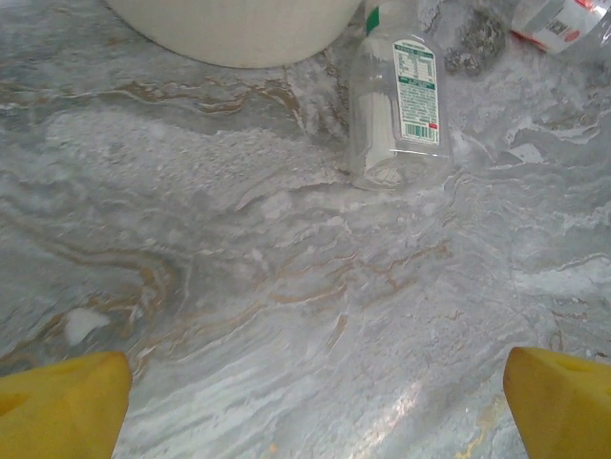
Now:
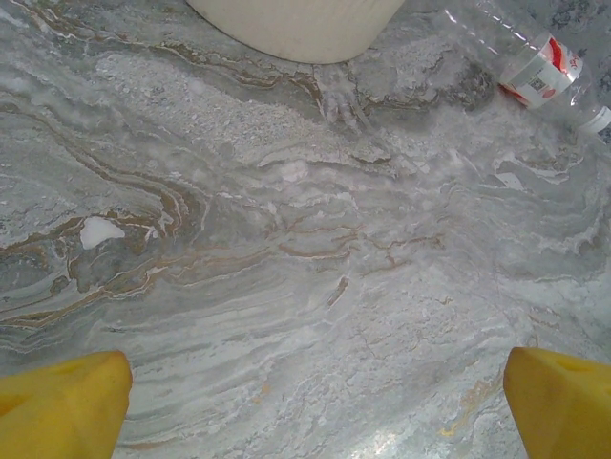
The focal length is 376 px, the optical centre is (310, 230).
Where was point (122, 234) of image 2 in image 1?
[107, 321]
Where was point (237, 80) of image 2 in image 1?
[200, 110]
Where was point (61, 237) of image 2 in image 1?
[47, 338]
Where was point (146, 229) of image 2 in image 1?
[130, 310]
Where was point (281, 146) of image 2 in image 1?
[259, 179]
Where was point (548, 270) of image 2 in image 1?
[573, 252]
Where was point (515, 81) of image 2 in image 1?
[529, 27]
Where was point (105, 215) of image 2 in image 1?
[86, 304]
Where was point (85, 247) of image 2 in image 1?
[72, 343]
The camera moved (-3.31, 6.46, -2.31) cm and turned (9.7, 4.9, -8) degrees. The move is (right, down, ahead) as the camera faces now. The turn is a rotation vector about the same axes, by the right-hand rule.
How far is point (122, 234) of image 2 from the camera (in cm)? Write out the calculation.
Same point in image 1: (107, 321)
Lens distortion: small
Without the rotation = (107, 321) rotated by (-9.7, -4.9, 8) degrees = (34, 363)
Parallax in y = 363 - 234 = 129 px
Pixels from centre = 363 - 230 = 133 px
Depth = (focal length * move down - pixels from centre * move ahead) / parallax = (376 * 6.46 - 133 * (-2.31)) / 129 = (2428.96 - (-307.23)) / 129 = 2736.19 / 129 = 21.2 cm
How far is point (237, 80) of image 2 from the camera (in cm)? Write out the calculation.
Same point in image 1: (200, 110)
Lens distortion: small
Without the rotation = (200, 110) rotated by (-9.7, -4.9, 8) degrees = (183, 159)
Parallax in y = 159 - 80 = 79 px
Pixels from centre = 159 - 230 = -71 px
Depth = (focal length * move down - pixels from centre * move ahead) / parallax = (376 * 6.46 - (-71) * (-2.31)) / 79 = (2428.96 - 164.01) / 79 = 2264.95 / 79 = 28.7 cm
